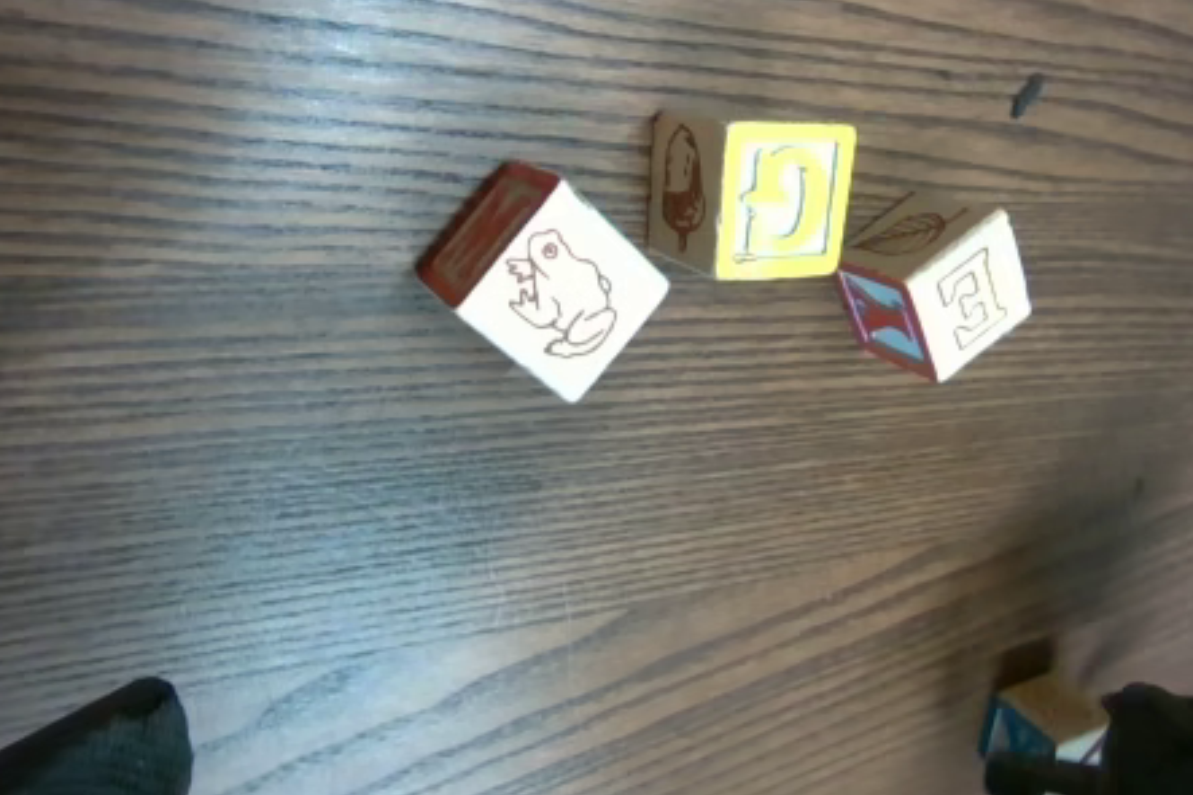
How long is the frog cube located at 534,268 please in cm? 4.1 cm
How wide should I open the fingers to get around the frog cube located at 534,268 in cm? 2.9 cm
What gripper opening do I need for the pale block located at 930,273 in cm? 4.4 cm
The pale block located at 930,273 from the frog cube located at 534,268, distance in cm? 9.3 cm
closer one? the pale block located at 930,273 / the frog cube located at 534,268 The frog cube
